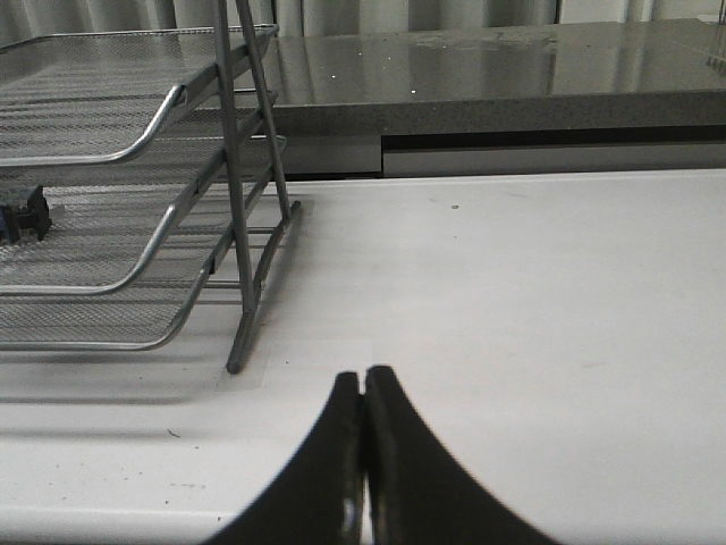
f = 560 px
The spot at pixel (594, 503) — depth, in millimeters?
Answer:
Around 288 mm.
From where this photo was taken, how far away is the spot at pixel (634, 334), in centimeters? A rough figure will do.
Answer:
Around 41 cm.
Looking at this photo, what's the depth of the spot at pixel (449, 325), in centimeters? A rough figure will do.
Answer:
The camera is 43 cm from the spot at pixel (449, 325).
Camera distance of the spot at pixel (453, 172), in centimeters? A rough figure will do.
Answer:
Close to 68 cm.
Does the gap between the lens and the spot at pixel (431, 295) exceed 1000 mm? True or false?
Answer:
false
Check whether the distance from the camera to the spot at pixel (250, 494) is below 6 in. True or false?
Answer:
false
